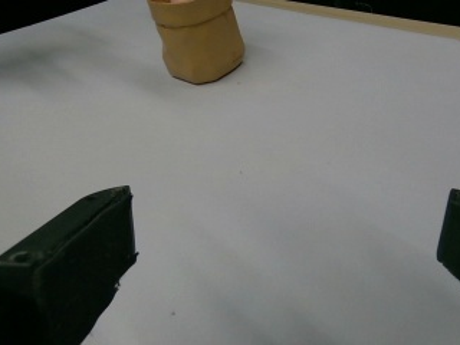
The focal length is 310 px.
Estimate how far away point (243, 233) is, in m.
0.18
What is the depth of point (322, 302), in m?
0.14
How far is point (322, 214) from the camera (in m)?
0.18
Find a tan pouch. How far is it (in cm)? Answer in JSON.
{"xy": [197, 30], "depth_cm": 28.0}
